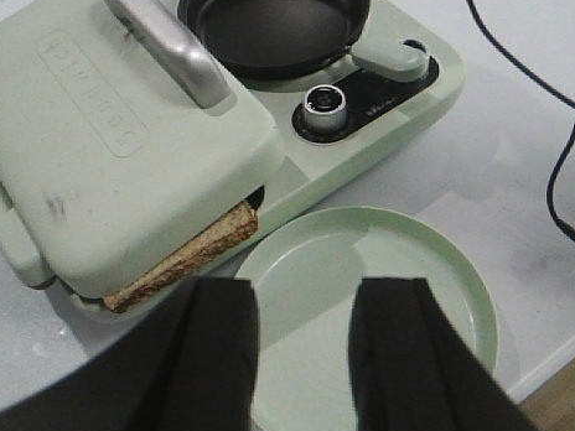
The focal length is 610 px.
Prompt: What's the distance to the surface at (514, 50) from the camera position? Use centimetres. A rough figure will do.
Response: 57

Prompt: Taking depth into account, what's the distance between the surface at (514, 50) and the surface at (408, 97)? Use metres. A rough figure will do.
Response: 0.17

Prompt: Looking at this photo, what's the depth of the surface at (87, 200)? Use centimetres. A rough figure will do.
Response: 38

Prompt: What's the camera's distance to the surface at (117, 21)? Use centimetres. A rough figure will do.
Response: 45

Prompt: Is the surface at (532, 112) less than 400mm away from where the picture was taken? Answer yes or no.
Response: No.

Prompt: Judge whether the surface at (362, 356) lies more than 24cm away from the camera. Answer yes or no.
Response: No.

